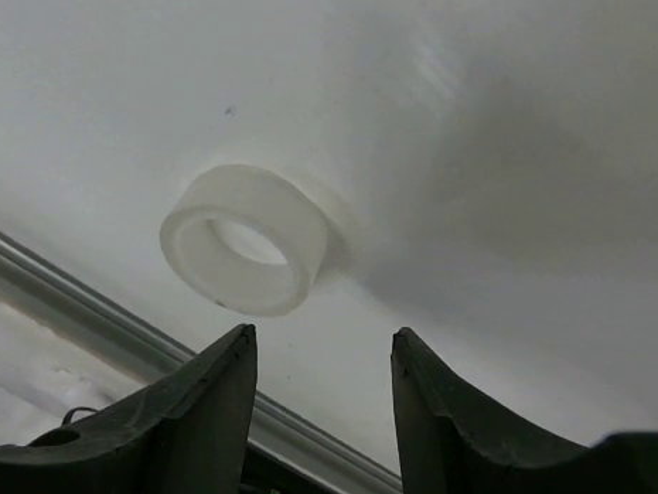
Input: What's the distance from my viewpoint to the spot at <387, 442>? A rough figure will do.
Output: 279 mm
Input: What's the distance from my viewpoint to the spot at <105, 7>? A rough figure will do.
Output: 144 mm
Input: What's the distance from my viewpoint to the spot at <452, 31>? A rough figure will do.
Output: 123 mm
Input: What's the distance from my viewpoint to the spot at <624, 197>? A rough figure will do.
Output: 139 mm
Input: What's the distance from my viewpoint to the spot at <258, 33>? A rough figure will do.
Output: 137 mm
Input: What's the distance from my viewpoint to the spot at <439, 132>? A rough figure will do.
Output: 142 mm
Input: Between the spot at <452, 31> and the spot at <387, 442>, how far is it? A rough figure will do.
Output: 214 mm
